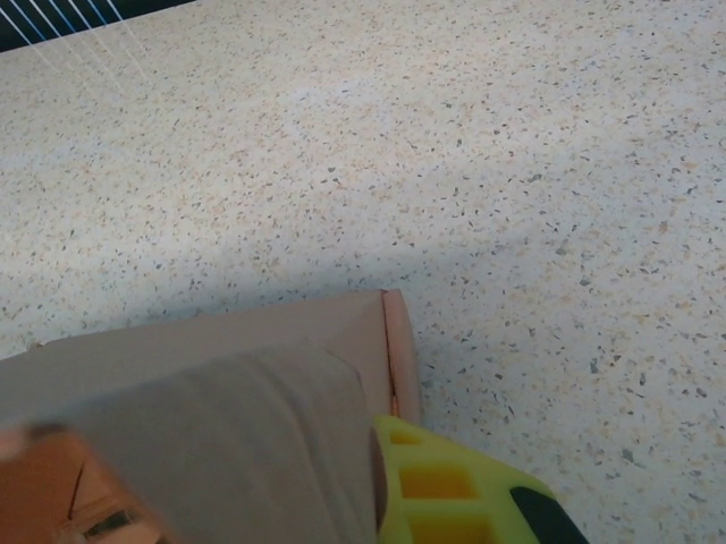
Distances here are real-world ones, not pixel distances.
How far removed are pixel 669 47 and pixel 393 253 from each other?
19.5 cm

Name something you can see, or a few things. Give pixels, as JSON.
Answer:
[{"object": "paper box", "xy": [228, 363]}]

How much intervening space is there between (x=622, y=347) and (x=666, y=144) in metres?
0.11

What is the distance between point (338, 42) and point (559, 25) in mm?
148

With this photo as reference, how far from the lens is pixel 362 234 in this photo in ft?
0.73

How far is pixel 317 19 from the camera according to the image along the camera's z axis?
343mm

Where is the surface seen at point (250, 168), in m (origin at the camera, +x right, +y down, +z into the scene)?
(-0.070, -0.066, 0.269)

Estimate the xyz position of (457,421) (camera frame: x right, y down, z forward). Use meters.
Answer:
(0.035, 0.055, 0.167)

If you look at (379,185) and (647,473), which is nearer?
(647,473)

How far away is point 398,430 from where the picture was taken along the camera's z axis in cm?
8.4

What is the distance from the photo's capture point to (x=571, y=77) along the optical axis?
0.811ft

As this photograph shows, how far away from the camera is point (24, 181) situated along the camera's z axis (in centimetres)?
32.0

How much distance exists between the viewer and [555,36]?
26.9 centimetres

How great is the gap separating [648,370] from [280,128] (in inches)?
9.32

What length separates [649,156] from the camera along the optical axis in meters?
0.21

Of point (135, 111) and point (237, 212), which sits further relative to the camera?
point (135, 111)

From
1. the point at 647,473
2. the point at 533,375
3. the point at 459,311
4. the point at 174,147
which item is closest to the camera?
the point at 647,473

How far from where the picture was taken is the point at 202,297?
0.743 feet
